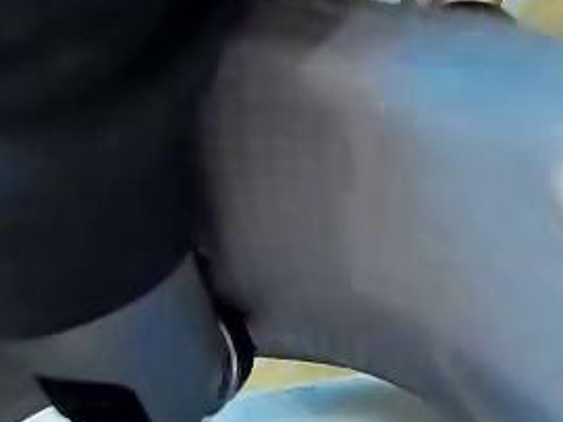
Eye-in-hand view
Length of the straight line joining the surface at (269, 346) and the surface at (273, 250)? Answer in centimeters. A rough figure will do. Roughly 2 cm
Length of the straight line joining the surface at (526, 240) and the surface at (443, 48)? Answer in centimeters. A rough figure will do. Roughly 2 cm
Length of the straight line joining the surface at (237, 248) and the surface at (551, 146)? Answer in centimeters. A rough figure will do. Roughly 4 cm
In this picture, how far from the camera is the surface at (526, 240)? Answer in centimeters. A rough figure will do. Roughly 7 cm
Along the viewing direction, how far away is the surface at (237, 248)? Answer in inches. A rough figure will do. Roughly 3 in
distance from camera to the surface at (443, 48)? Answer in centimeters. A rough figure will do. Roughly 7 cm
